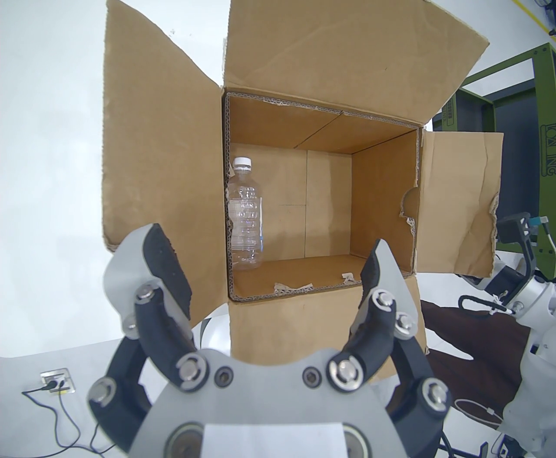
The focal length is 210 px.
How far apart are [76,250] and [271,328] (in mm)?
322

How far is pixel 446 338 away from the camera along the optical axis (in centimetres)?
79.1

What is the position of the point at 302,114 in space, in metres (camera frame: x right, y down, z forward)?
(0.042, -0.155, 0.270)

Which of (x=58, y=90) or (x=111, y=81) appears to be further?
(x=58, y=90)

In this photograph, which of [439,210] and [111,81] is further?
[439,210]

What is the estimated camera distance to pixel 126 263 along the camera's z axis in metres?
0.085

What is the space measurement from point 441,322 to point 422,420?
105.4 centimetres

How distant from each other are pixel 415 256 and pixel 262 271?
0.813 feet

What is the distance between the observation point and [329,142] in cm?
37.4

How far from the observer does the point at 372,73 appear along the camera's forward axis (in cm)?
22.3

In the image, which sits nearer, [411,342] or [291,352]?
[411,342]

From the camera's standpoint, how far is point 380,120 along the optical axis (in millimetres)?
284

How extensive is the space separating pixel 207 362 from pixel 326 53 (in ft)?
0.882

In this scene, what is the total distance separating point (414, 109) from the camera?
0.273 m

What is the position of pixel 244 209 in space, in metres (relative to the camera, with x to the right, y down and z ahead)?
(-0.040, -0.036, 0.333)

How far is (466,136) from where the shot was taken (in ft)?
0.991

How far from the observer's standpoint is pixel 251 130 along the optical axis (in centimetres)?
31.8

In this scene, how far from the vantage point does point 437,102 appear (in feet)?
0.866

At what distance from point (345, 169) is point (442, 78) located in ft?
0.757

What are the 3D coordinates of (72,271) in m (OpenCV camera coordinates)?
(-0.310, 0.062, 0.308)

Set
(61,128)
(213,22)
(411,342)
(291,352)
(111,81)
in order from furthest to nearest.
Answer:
(213,22)
(61,128)
(291,352)
(111,81)
(411,342)

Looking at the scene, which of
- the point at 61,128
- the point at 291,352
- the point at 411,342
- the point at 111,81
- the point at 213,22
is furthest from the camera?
the point at 213,22

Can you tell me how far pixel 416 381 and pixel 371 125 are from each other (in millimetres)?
329
